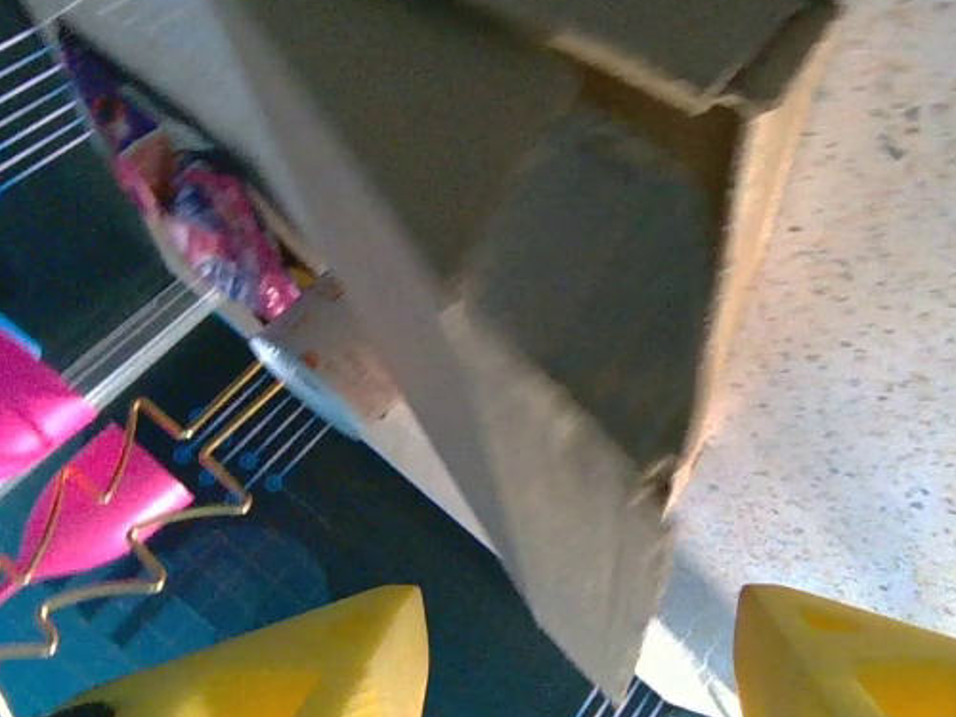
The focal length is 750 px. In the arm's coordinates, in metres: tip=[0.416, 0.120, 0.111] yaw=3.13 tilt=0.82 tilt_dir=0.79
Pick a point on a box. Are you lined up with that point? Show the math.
Box: at (530, 88)
Spot straight below the gripper: (924, 133)
Error right in the image ≈ -0.058 m
Error up in the image ≈ 0.010 m
Image right, in the arm's axes = (cos(yaw), sin(yaw)) = (cos(3.13), sin(3.13)) = (-1.000, 0.012)
Image up, in the arm's axes = (-sin(yaw), cos(yaw)) = (-0.012, -1.000)
Move = error right × image right + error up × image up = -0.058 × (-1.000, 0.012) + 0.010 × (-0.012, -1.000) = (0.058, -0.011) m
New position = tip + move = (0.416, 0.120) + (0.058, -0.011) = (0.474, 0.109) m
Distance to move = √(0.058² + (-0.011)²) = 0.059 m
Lined up (within 0.02 m)? 0.059 ≥ 0.02, so no
